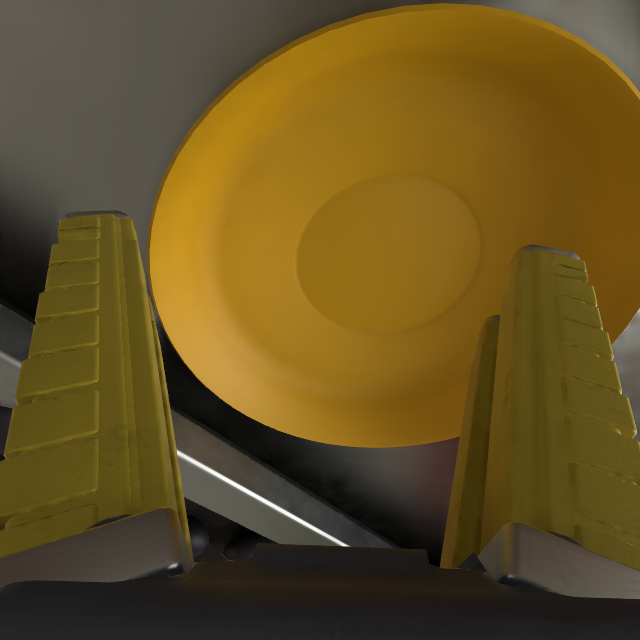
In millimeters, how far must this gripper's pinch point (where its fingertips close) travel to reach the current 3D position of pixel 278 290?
138

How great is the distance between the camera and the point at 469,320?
297 millimetres

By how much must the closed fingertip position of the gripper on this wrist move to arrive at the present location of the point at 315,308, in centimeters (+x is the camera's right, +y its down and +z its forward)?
(-0.5, 0.5, 15.0)

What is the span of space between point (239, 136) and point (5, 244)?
188 mm

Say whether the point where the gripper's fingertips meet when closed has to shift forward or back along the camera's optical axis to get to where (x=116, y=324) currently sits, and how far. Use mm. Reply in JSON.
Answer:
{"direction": "back", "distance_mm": 59}

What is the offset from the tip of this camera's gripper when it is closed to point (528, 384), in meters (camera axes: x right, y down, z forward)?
(0.042, 0.027, -0.061)

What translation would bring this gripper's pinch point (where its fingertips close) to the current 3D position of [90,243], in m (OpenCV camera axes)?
(-0.063, -0.007, -0.037)

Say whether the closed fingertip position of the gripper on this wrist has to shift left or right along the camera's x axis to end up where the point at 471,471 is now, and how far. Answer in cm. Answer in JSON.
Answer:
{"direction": "right", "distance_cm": 3.7}

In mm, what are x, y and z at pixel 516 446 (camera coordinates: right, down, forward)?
(35, 23, 73)

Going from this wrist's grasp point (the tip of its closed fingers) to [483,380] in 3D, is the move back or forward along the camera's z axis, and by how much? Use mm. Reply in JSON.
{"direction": "back", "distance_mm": 19}

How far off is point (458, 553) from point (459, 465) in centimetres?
2.8

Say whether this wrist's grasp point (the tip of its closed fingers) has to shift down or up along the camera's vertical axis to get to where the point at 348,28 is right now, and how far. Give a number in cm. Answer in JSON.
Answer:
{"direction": "up", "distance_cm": 9.4}

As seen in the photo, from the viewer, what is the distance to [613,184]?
209 millimetres

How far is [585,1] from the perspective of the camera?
0.190 metres

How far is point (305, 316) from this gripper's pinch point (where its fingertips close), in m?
0.152

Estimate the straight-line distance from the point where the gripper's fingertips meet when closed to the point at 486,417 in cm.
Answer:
6.9

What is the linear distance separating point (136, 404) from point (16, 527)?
0.024 meters

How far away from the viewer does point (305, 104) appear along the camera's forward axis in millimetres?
198

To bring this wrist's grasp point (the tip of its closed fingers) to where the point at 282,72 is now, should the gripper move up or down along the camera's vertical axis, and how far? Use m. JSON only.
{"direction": "up", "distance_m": 0.087}

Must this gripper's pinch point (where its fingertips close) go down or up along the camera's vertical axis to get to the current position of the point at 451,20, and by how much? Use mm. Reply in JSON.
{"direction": "up", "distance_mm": 98}
